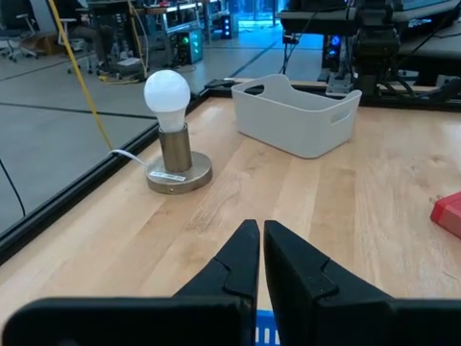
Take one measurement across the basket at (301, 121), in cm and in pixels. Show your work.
Physical span ≈ 20.9 cm
Opposite edges: (234, 104), (352, 128)
Apparent span = √((352 − 234)² + (128 − 104)²) = 120 px
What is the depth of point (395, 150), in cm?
51.1
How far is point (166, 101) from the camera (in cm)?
38.7
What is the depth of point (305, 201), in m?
0.406
